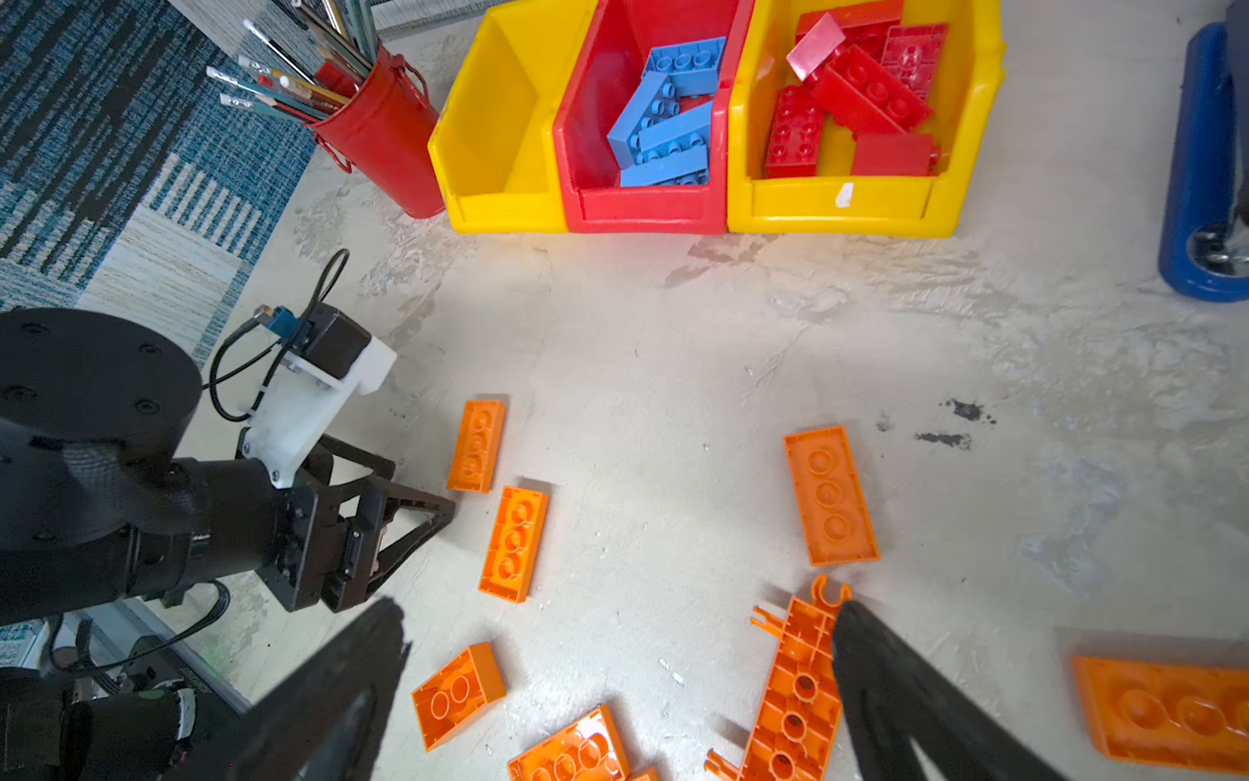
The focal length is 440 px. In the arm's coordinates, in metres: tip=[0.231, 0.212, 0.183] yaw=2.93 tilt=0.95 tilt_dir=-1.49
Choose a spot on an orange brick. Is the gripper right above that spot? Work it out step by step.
Orange brick: pixel (839, 535)
Where the gripper would land: (732, 610)
Gap right in the image ≈ 0.059 m
Gap up in the image ≈ 0.032 m
Image right, in the arm's axes = (cos(yaw), sin(yaw)) = (cos(2.93), sin(2.93)) = (-0.978, 0.210)
Image up, in the arm's axes = (-sin(yaw), cos(yaw)) = (-0.210, -0.978)
Move = gap right * image right + gap up * image up = 0.059 * (-0.978, 0.210) + 0.032 * (-0.210, -0.978) = (-0.064, -0.019) m
Target = tip + move = (0.231, 0.212) + (-0.064, -0.019) = (0.167, 0.193) m
Length of the move = sqrt((-0.064)^2 + (-0.019)^2) = 0.067 m
Lined up (within 0.02 m)? 0.067 >= 0.02, so no
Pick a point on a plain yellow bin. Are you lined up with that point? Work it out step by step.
Plain yellow bin: pixel (913, 207)
Where the gripper would land: (732, 610)
Gap right in the image ≈ 0.123 m
Gap up in the image ≈ 0.182 m
Image right, in the arm's axes = (cos(yaw), sin(yaw)) = (cos(2.93), sin(2.93)) = (-0.978, 0.210)
Image up, in the arm's axes = (-sin(yaw), cos(yaw)) = (-0.210, -0.978)
Move = gap right * image right + gap up * image up = 0.123 * (-0.978, 0.210) + 0.182 * (-0.210, -0.978) = (-0.159, -0.152) m
Target = tip + move = (0.231, 0.212) + (-0.159, -0.152) = (0.072, 0.060) m
Length of the move = sqrt((-0.159)^2 + (-0.152)^2) = 0.220 m
Lined up (within 0.02 m)? 0.220 >= 0.02, so no
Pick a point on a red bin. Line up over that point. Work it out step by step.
Red bin: pixel (592, 172)
Where the gripper would land: (732, 610)
Gap right in the image ≈ -0.063 m
Gap up in the image ≈ 0.277 m
Image right, in the arm's axes = (cos(yaw), sin(yaw)) = (cos(2.93), sin(2.93)) = (-0.978, 0.210)
Image up, in the arm's axes = (-sin(yaw), cos(yaw)) = (-0.210, -0.978)
Move = gap right * image right + gap up * image up = -0.063 * (-0.978, 0.210) + 0.277 * (-0.210, -0.978) = (0.003, -0.284) m
Target = tip + move = (0.231, 0.212) + (0.003, -0.284) = (0.234, -0.072) m
Length of the move = sqrt(0.003^2 + (-0.284)^2) = 0.284 m
Already lined up (within 0.02 m)? 0.284 >= 0.02, so no
